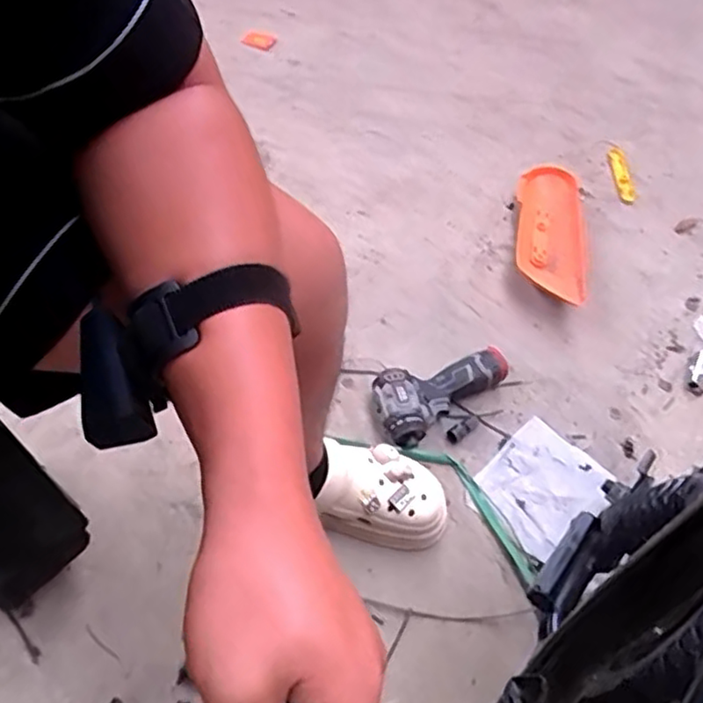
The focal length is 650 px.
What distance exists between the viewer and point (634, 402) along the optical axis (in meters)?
1.049

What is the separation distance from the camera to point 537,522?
90.1 cm

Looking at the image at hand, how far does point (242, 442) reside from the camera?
0.919 feet

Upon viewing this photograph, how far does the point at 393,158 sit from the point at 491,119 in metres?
0.228

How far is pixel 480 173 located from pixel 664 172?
37.9 cm

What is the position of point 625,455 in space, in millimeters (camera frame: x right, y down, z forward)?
(414, 157, 986)

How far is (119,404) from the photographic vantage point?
32.3 centimetres

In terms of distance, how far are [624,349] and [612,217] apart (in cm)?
29.6

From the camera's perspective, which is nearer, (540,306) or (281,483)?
(281,483)

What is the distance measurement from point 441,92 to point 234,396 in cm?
125.2

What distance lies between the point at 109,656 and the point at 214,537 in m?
0.627

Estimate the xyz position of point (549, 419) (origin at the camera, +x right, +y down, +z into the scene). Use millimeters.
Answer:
(305, 105, 1005)

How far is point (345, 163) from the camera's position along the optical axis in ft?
4.292

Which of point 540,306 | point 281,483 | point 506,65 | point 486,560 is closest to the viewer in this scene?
point 281,483

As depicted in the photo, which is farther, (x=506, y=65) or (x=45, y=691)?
(x=506, y=65)

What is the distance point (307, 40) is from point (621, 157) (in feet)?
2.488

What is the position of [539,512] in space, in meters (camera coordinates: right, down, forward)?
(0.263, 0.225, 0.910)

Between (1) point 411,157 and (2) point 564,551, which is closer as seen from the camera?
(2) point 564,551

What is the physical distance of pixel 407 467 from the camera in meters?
0.873

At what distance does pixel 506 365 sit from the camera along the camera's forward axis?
99.4 centimetres

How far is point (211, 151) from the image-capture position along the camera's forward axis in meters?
0.333

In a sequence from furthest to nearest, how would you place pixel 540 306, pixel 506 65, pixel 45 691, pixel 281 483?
pixel 506 65, pixel 540 306, pixel 45 691, pixel 281 483

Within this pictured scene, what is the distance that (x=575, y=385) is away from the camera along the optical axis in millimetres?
1043
